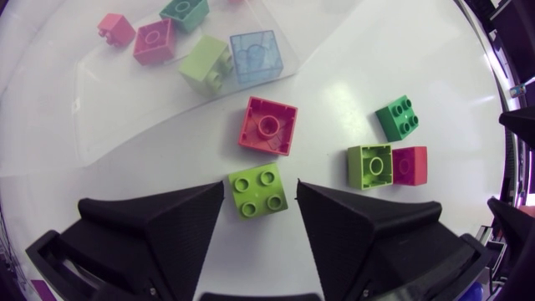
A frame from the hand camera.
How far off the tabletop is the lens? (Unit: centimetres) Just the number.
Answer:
13.7
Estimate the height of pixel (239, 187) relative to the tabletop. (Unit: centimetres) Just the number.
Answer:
1.9
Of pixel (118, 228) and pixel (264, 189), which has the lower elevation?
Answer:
pixel (264, 189)
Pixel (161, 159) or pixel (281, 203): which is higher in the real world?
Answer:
pixel (281, 203)
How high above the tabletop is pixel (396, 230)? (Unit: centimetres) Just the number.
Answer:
9.8
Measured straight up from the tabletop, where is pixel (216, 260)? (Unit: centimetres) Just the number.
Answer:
0.0
